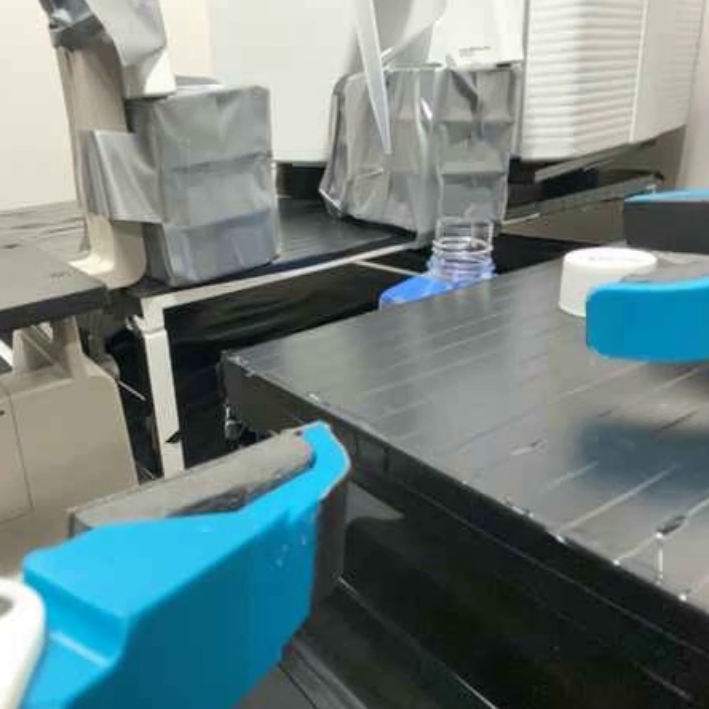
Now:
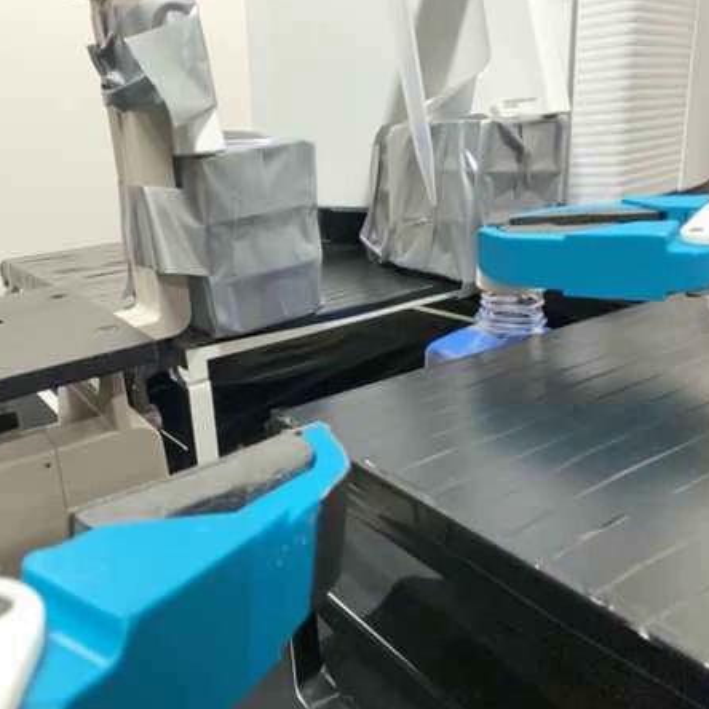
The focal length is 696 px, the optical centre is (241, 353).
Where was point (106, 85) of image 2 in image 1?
[53, 24]
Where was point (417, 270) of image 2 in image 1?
[374, 222]
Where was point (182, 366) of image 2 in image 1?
[138, 315]
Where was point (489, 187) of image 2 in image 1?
[444, 136]
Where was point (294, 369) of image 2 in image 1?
[257, 327]
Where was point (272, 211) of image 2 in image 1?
[226, 158]
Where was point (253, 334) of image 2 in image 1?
[208, 283]
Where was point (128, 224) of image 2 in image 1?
[80, 170]
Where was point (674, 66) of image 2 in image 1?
[627, 17]
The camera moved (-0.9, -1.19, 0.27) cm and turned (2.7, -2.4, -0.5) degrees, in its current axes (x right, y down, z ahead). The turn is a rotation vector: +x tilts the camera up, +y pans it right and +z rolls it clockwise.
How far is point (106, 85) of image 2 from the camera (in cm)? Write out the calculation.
In image 1: (53, 24)
Lens distortion: small
Without the rotation = (53, 24) rotated by (-2.7, 2.4, 0.5) degrees = (90, 65)
Disparity in y = 65 − 85 = -20 px
Pixels from centre = 65 − 353 = -288 px
Depth = (focal length × move down − pixels from centre × move ahead) ÷ disparity = (696 × (-1.19) − (-288) × 0.27) ÷ (-20) = (-828.24 − (-77.76)) ÷ (-20) = -750.48 ÷ (-20) = 37.5 cm
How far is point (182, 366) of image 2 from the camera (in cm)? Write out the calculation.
In image 1: (138, 315)
Lens distortion: small
Without the rotation = (138, 315) rotated by (-2.7, 2.4, 0.5) degrees = (168, 347)
Disparity in y = 347 − 366 = -19 px
Pixels from centre = 347 − 353 = -6 px
Depth = (focal length × move down − pixels from centre × move ahead) ÷ disparity = (696 × (-1.19) − (-6) × 0.27) ÷ (-19) = (-828.24 − (-1.62)) ÷ (-19) = -826.62 ÷ (-19) = 43.5 cm
